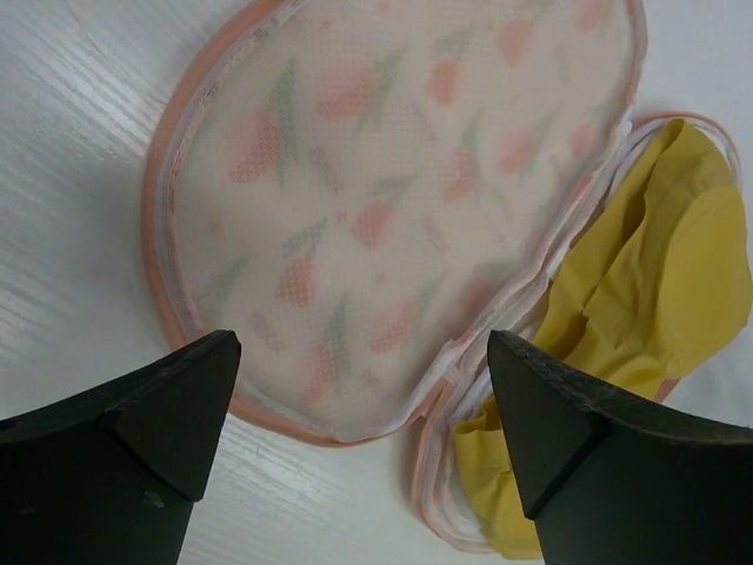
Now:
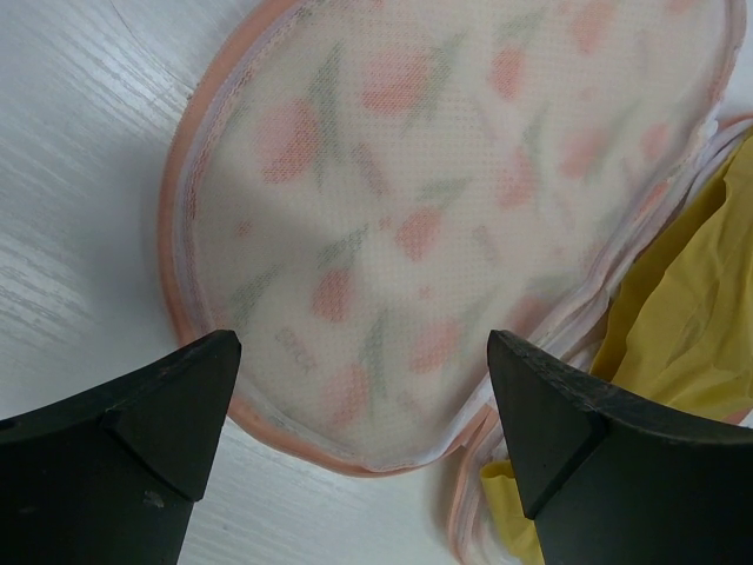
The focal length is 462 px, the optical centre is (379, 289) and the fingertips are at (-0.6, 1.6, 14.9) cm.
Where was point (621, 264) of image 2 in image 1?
[558, 248]
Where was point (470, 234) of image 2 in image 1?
[418, 225]
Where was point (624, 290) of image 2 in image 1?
[563, 272]
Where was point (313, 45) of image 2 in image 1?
[271, 61]
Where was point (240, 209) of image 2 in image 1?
[212, 206]
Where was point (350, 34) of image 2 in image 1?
[303, 51]
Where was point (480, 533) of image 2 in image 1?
[441, 494]
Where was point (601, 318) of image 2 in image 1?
[542, 297]
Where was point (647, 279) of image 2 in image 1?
[587, 265]
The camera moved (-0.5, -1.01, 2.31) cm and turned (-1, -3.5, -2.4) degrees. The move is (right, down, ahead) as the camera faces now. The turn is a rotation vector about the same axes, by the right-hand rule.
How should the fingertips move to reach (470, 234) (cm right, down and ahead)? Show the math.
Same point in image 1: (418, 225)
Lens distortion: small
Corrected for the turn = (418, 225) rotated by (1, 3.5, 2.4) degrees = (450, 219)
Parallax in x = 450 - 470 = -20 px
Pixels from centre = 450 - 379 = 71 px
Depth = (focal length · move right - pixels from centre · move ahead) / parallax = (462 · (-0.5) - 71 · 2.31) / (-20) = (-231 - 164.01) / (-20) = -395.01 / (-20) = 19.8 cm
Right of the camera = (x - centre x) · depth / focal length = (470 - 379) · 19.8 / 462 = 3.9 cm
Down from the camera = (y - centre y) · depth / focal length = (234 - 289) · 19.8 / 462 = -2.4 cm
Offset = (right, down, depth) - fingertips = (3.9, -2.4, 19.8) - (-0.6, 1.6, 14.9) = (4.5, -4.0, 4.9) cm
Between the fingers? no
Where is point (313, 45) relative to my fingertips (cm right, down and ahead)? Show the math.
Same point in image 1: (271, 61)
Lens distortion: small
Corrected for the turn = (271, 61) rotated by (1, 3.5, 2.4) degrees = (309, 50)
Parallax in y = 50 - 45 = 5 px, too small to triangulate
Estimated depth ≈ 15.2 cm
Right of the camera = (x - centre x) · depth / focal length = (313 - 379) · 15.2 / 462 = -2.2 cm
Down from the camera = (y - centre y) · depth / focal length = (45 - 289) · 15.2 / 462 = -8.0 cm
Offset = (right, down, depth) - fingertips = (-2.2, -8.0, 15.2) - (-0.6, 1.6, 14.9) = (-1.6, -9.6, 0.3) cm
Between the fingers? no
